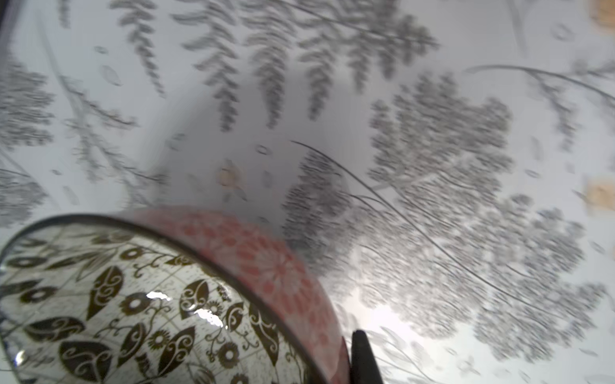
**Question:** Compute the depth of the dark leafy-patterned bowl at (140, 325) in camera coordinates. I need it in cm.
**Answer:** Looks like 12.6 centimeters.

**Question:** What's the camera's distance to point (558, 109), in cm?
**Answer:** I'd estimate 9.1 centimeters.

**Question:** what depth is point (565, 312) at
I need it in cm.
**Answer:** Looks like 11.1 centimeters.

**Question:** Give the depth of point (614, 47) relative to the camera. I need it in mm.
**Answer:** I'd estimate 82 millimeters.

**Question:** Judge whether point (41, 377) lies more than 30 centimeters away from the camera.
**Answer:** No

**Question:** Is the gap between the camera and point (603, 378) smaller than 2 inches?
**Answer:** No

